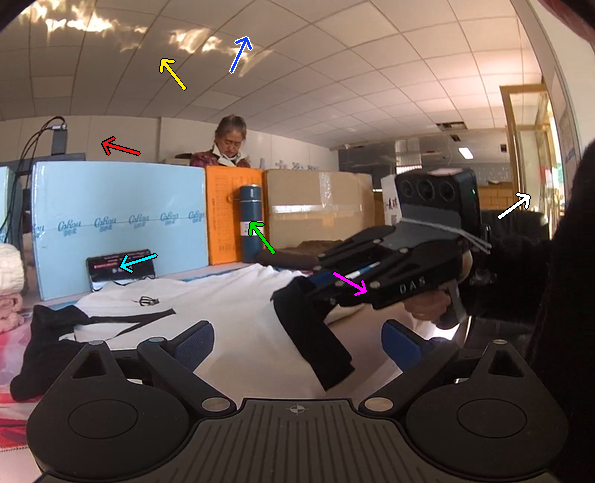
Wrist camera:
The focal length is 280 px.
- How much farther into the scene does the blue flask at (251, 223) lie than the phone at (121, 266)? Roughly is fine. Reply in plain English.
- 26 centimeters farther.
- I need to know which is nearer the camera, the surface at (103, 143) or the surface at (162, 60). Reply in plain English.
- The surface at (162, 60) is nearer the lens.
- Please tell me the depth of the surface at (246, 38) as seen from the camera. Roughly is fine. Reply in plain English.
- I'd estimate 204 centimeters.
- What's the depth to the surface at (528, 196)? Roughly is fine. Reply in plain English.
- 242 centimeters from the camera.
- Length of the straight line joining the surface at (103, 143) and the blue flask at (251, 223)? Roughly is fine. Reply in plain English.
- I get 396 centimeters.
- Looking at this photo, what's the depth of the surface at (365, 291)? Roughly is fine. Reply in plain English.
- I'd say 19 centimeters.
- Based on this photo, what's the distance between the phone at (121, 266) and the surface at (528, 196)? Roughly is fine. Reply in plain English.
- That's roughly 373 centimeters.
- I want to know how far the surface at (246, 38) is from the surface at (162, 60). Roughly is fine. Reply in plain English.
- Close to 95 centimeters.
